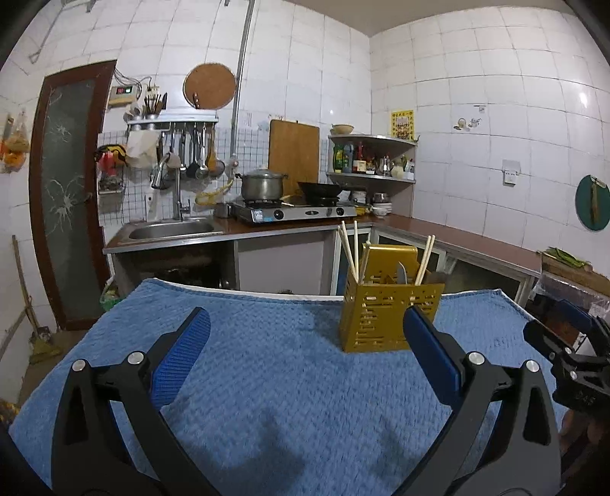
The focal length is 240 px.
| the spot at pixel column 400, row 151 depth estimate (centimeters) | 180.6 |
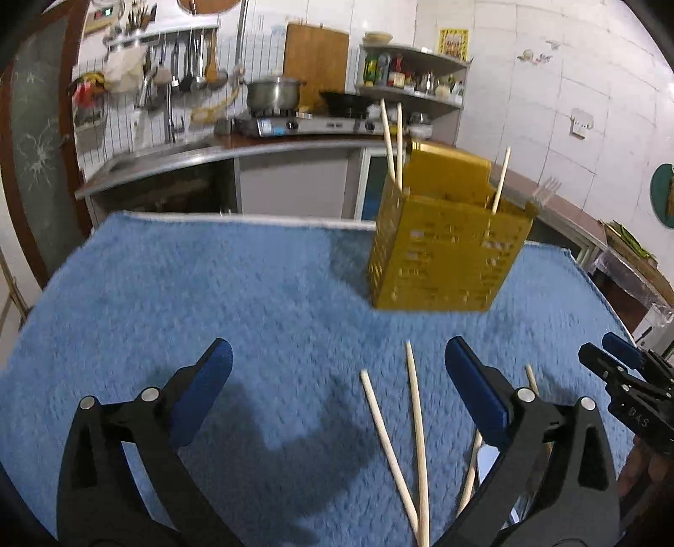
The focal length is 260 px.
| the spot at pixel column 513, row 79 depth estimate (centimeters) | 100.1 |
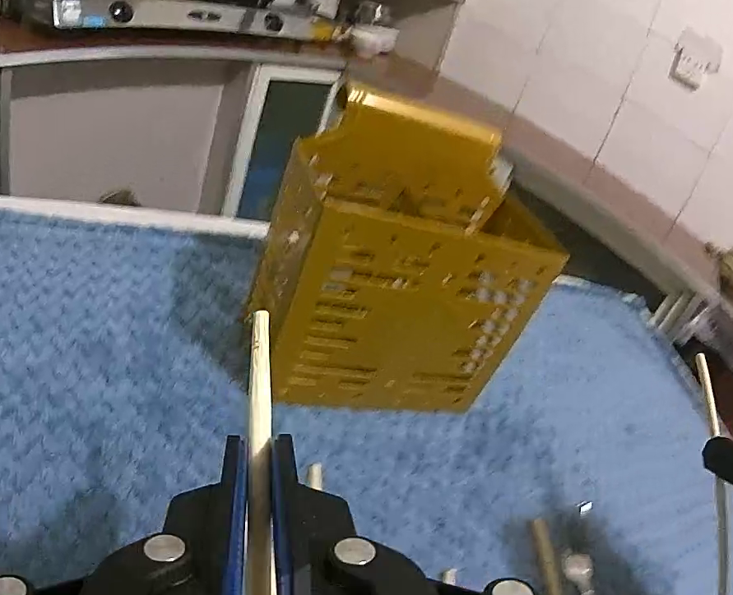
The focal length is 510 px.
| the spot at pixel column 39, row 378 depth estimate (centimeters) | 22.8 |
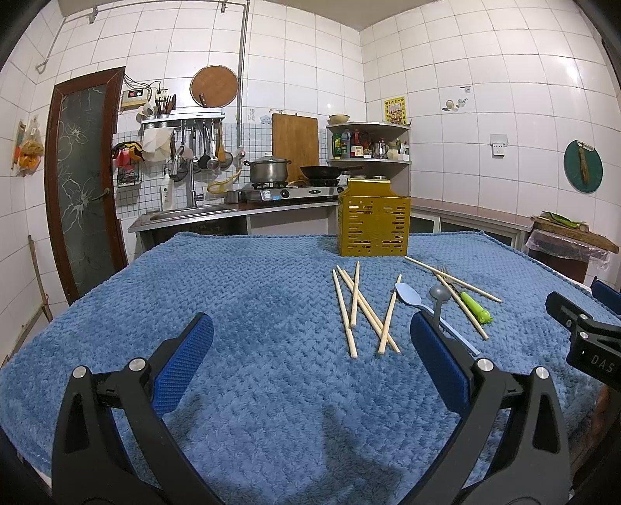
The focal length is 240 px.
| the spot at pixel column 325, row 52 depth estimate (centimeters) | 176.8 |
